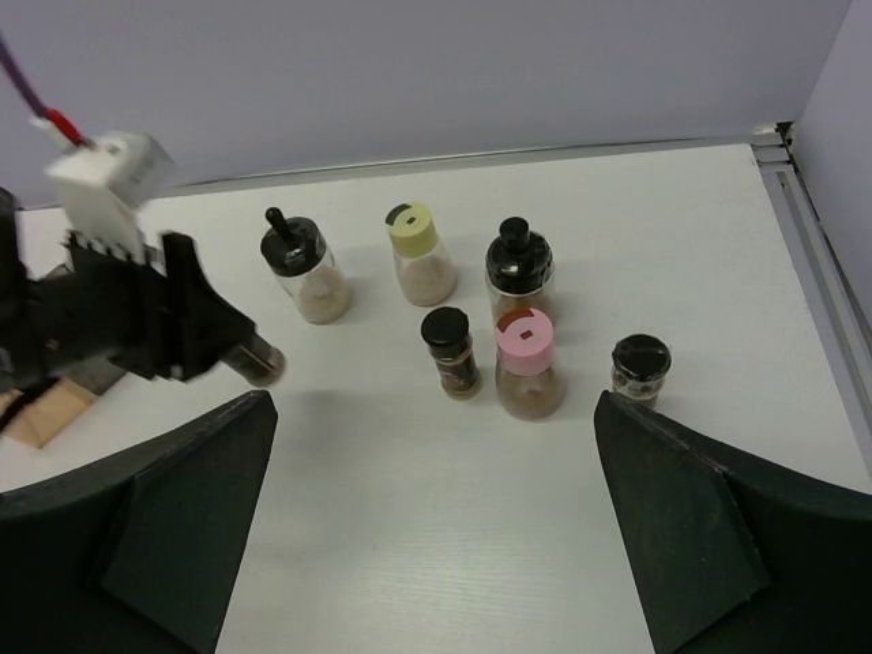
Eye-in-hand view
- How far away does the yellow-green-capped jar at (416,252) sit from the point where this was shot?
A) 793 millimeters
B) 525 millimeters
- B
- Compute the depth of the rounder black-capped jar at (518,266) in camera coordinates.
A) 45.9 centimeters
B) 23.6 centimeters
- A
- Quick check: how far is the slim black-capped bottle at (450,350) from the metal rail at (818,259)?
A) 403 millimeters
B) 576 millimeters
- A
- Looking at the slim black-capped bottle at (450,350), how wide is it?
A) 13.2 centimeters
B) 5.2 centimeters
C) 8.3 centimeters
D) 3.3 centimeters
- D
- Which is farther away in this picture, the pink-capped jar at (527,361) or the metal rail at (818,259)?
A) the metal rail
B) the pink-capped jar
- A
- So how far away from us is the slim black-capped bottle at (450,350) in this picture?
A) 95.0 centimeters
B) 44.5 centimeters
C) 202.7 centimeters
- B
